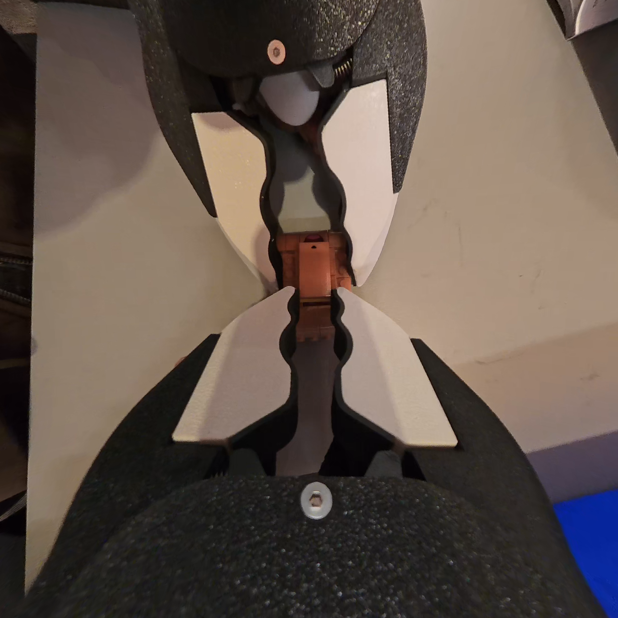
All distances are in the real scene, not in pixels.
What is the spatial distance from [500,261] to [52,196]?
0.31m

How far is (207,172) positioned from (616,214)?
0.790ft

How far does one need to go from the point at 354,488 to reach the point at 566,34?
29.2 cm

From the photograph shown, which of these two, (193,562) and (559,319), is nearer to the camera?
(193,562)

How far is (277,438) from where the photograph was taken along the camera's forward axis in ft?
0.24

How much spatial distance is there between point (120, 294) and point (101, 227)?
0.163 ft

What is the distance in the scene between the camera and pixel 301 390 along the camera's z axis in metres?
0.18

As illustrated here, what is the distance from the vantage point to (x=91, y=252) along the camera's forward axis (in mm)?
195

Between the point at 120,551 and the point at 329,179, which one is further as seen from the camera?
the point at 329,179

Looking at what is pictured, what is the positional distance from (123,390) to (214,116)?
175 millimetres

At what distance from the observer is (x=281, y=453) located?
0.18 meters

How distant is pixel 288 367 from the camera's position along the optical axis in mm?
83

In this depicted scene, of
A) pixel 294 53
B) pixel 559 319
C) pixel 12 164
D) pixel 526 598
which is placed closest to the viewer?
pixel 526 598

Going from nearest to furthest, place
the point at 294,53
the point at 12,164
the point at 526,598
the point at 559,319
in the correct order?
1. the point at 526,598
2. the point at 294,53
3. the point at 559,319
4. the point at 12,164

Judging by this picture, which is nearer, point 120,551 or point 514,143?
point 120,551

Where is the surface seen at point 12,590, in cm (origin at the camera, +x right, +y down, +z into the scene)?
(-28.3, 27.0, 27.3)

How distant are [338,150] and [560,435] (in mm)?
206

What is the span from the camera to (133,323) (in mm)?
190

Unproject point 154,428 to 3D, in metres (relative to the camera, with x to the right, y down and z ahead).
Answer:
(-0.036, 0.028, 0.066)

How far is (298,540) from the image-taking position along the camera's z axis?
0.04 metres

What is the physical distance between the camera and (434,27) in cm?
18.4

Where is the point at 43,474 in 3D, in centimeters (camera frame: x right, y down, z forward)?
(-17.6, 11.0, 18.8)

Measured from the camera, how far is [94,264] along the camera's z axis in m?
0.20
